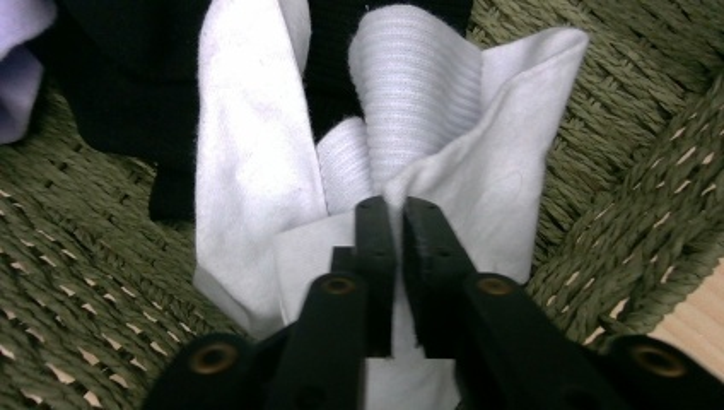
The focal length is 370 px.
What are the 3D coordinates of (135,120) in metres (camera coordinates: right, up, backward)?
(-0.085, 0.032, -0.138)

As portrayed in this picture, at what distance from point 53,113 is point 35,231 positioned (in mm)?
50

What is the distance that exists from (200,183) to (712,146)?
166 millimetres

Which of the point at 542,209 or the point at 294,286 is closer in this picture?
the point at 294,286

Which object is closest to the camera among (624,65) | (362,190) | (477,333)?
(477,333)

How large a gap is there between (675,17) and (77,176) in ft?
0.831

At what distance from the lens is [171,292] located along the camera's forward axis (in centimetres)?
16.0

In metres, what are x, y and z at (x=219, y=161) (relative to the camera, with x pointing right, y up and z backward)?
(-0.048, 0.015, -0.125)

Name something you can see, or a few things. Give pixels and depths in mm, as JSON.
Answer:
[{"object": "white sock", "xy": [478, 183], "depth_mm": 113}]

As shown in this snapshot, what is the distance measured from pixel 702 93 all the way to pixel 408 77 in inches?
5.10

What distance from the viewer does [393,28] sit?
94 mm

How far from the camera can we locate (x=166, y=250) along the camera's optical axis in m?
0.159

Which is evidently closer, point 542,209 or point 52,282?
point 52,282

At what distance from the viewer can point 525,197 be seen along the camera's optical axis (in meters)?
0.116

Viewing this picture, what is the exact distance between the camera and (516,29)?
149 mm

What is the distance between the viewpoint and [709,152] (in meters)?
0.116

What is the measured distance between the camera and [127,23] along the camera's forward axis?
0.129m

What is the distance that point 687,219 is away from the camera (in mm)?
104
